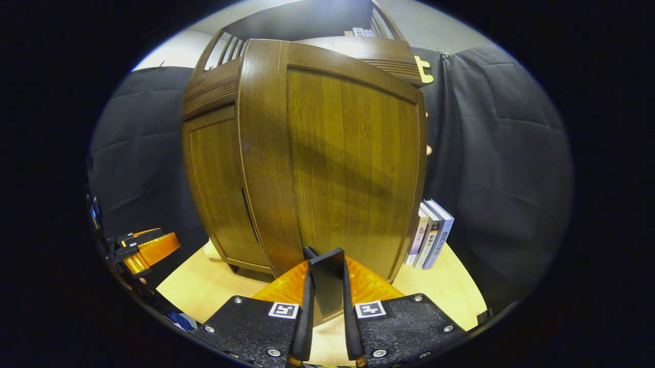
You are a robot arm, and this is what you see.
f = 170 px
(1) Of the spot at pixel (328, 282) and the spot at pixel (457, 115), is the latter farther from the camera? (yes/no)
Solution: yes
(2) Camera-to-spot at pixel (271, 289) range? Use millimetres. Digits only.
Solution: 79
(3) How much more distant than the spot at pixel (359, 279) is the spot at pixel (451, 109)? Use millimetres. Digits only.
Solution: 443
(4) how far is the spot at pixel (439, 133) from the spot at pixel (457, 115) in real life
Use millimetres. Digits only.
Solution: 161
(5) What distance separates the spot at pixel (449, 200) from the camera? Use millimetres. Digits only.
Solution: 647
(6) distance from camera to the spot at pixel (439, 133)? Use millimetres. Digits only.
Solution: 602
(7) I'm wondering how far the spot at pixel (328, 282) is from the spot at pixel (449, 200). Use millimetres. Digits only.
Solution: 801
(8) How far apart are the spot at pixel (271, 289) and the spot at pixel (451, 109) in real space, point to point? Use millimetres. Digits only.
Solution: 921
